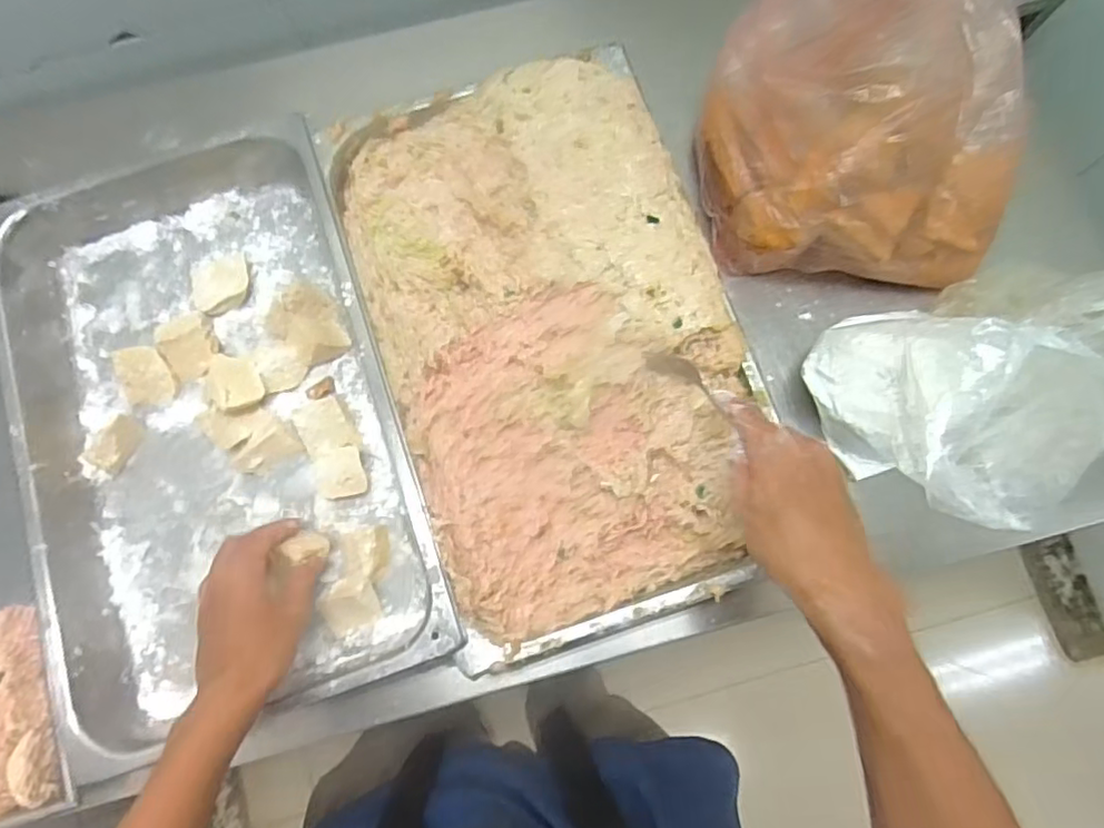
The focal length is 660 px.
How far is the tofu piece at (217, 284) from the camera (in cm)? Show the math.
Endpoints: (217, 256), (217, 315)
True size ≈ 5.7 cm
Apparent size = 315 - 256 = 59 px
Depth = focal length · true size / apparent size = 660 · 5.7 / 59 = 63.8 cm
